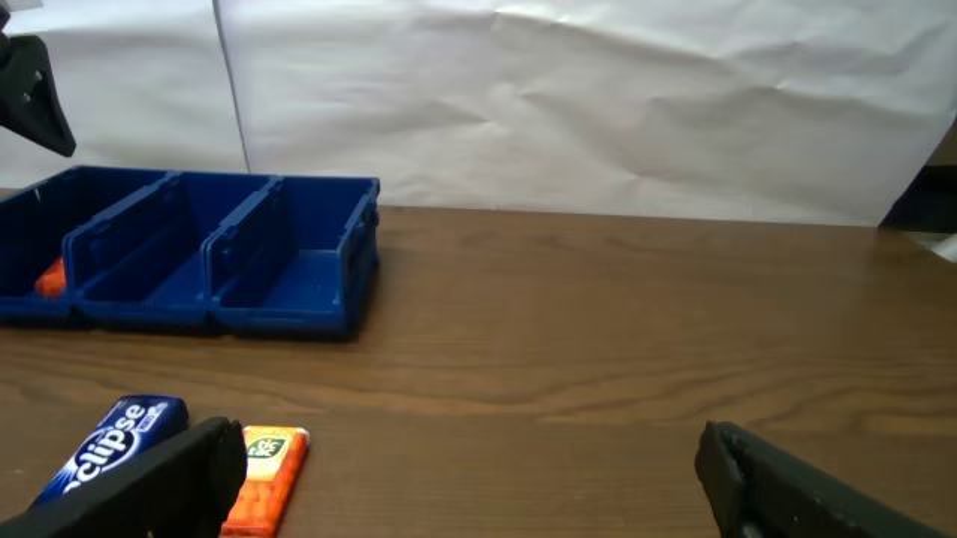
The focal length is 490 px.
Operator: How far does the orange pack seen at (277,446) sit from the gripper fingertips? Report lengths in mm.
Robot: 217
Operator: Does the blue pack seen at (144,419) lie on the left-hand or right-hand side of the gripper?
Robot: left
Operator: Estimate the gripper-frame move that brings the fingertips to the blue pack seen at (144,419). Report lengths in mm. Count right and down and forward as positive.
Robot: -190, 129, 126
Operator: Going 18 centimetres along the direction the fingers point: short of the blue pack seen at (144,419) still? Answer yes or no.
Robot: No
